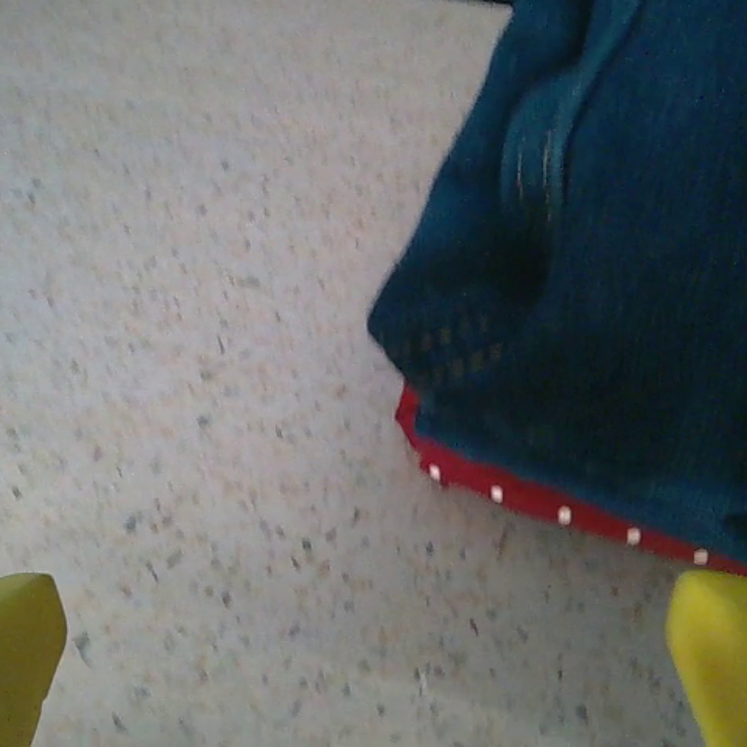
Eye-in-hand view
How much more forward travel do the fingers need to be level with the red skirt at <539, 498> in millimetres?
Answer:
roughly 52 mm
From the jaws, how far left or right is the red skirt at <539, 498> in millimetres?
Answer:
right: 44 mm
